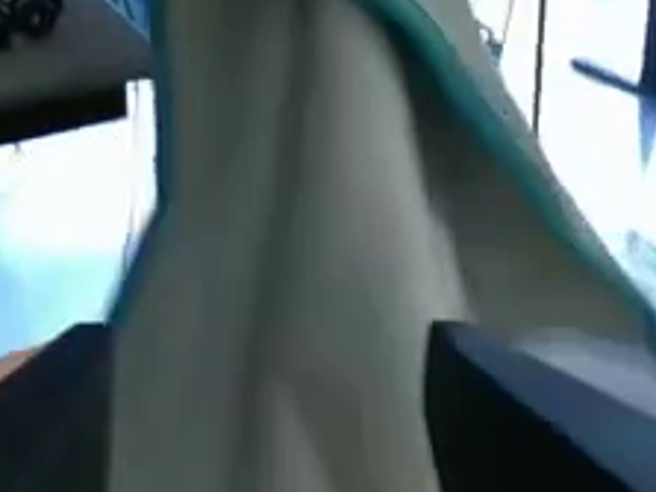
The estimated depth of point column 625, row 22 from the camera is 3.92 m.
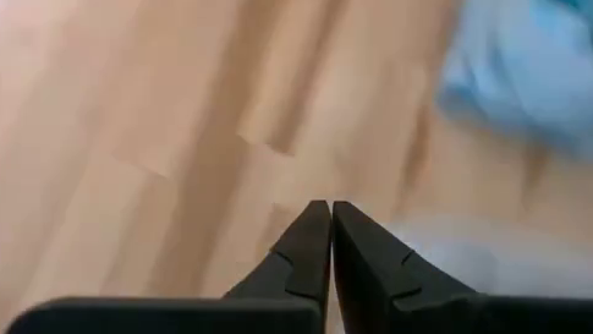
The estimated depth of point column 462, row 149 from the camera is 0.33 m.
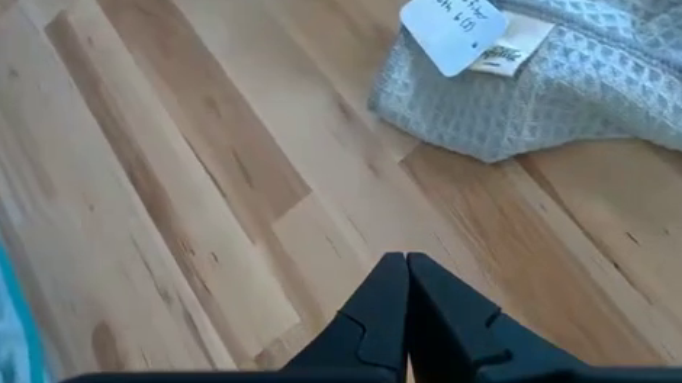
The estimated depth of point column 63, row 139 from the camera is 0.32 m.
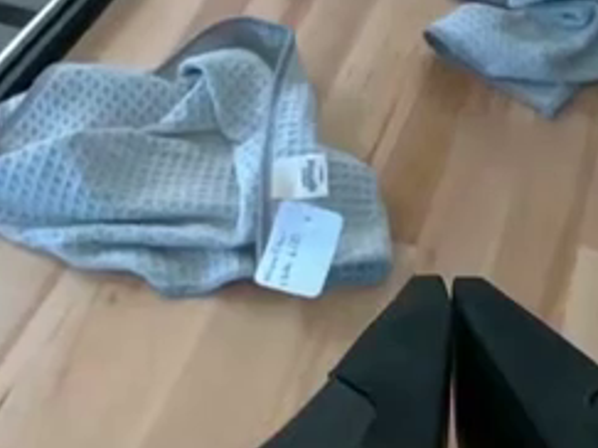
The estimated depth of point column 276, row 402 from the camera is 0.40 m.
